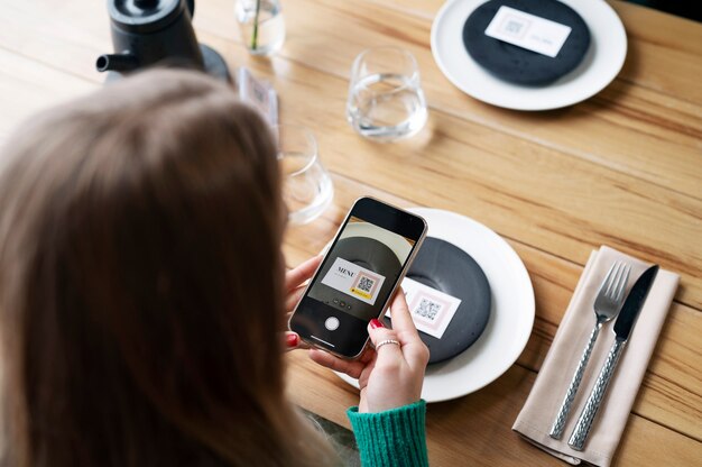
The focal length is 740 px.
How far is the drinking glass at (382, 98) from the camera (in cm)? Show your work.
Edges: (386, 45), (386, 140)
Actual span ≈ 14.8 cm
Span in pixels = 140 − 45 = 95 px
Depth = focal length × actual span ÷ span in pixels = 740 × 14.8 ÷ 95 = 115.3 cm
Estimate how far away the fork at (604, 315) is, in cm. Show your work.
Edges: (620, 261), (558, 439)
Actual span ≈ 23.9 cm
Span in pixels = √((620 − 558)² + (439 − 261)²) = 188 px
Depth = focal length × actual span ÷ span in pixels = 740 × 23.9 ÷ 188 = 94.1 cm
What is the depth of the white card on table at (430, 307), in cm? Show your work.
Edges: (401, 283), (458, 307)
Actual span ≈ 7.9 cm
Span in pixels = √((458 − 401)² + (307 − 283)²) = 62 px
Depth = focal length × actual span ÷ span in pixels = 740 × 7.9 ÷ 62 = 94.3 cm
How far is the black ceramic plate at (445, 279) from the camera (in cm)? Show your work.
Edges: (427, 236), (466, 350)
Actual span ≈ 15.4 cm
Span in pixels = √((466 − 427)² + (350 − 236)²) = 120 px
Depth = focal length × actual span ÷ span in pixels = 740 × 15.4 ÷ 120 = 95.0 cm
